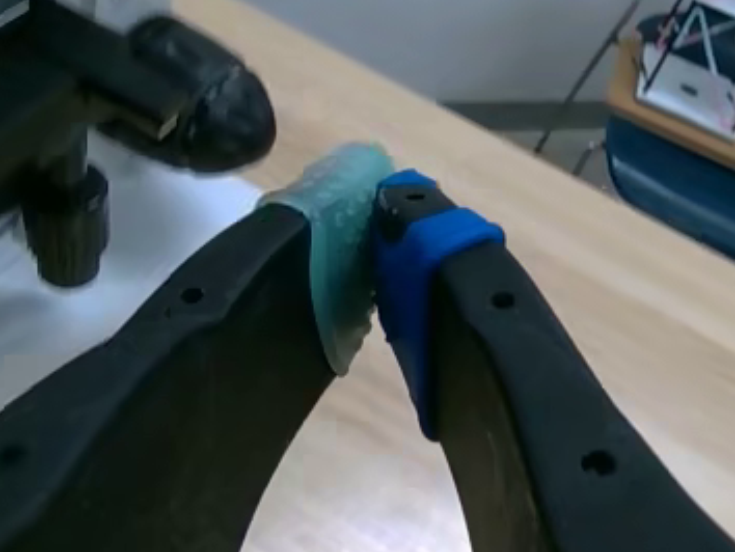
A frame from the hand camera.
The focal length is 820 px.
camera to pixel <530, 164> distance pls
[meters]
0.534 m.
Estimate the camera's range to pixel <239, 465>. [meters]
0.100 m.
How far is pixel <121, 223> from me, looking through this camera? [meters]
0.362 m.
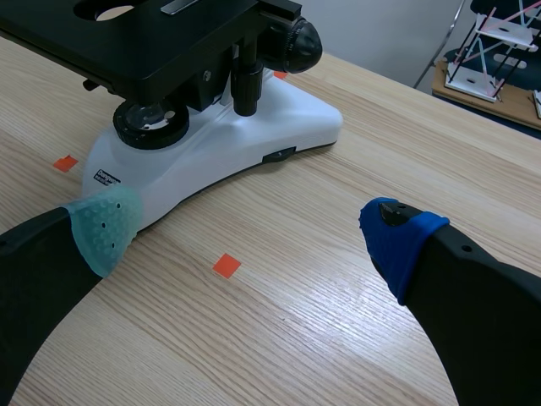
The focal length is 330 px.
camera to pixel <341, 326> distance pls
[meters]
0.287 m.
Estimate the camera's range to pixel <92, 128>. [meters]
0.389 m.
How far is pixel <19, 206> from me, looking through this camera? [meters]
0.319 m.
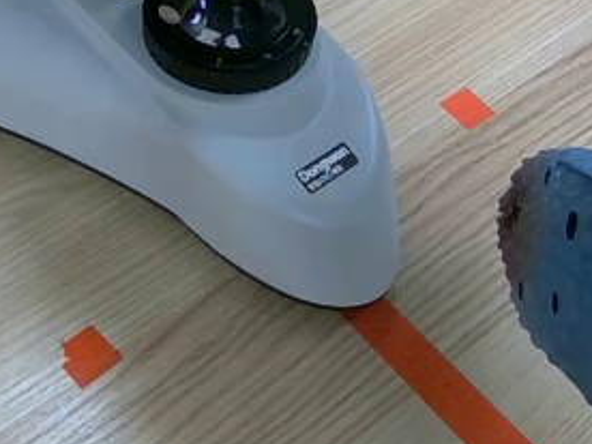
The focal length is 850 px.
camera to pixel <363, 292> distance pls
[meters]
0.328 m.
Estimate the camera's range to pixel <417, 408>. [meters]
0.325 m.
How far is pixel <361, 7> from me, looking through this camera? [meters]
0.447 m.
